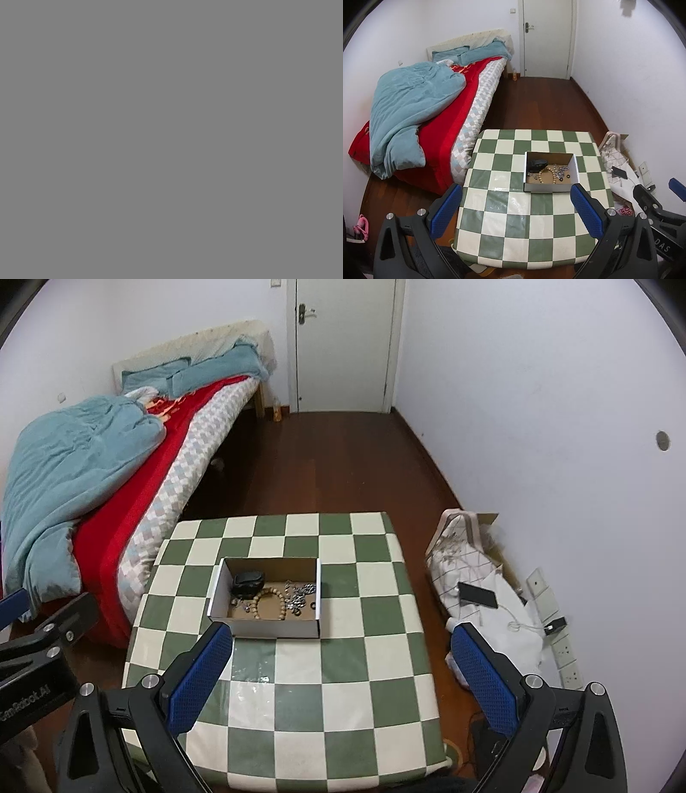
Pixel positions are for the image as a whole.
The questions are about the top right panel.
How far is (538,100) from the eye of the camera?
1.638 metres

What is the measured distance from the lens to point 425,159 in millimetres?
471

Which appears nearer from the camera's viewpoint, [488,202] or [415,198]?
[488,202]

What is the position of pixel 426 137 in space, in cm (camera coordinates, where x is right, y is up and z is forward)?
(-43.3, 3.7, 53.5)

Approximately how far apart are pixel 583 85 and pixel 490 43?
157.7 cm

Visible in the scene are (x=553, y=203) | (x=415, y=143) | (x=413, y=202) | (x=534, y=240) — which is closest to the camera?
(x=534, y=240)

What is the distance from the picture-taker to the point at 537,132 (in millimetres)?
617

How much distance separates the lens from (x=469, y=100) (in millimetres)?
775

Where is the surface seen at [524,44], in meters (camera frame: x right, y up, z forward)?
(0.148, 1.665, 1.709)

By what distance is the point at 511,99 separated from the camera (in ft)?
5.451

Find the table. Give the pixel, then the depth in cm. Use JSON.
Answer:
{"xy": [493, 214], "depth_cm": 38.2}

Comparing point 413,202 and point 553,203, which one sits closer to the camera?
point 553,203

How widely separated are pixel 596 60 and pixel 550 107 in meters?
0.919

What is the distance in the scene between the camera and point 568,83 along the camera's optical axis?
6.740 feet

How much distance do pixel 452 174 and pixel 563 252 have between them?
52.6 centimetres

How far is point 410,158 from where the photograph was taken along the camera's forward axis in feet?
1.387

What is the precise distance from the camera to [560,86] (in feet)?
6.381

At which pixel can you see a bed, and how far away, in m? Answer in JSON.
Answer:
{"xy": [429, 120], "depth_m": 0.620}

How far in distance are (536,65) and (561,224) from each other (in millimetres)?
2364
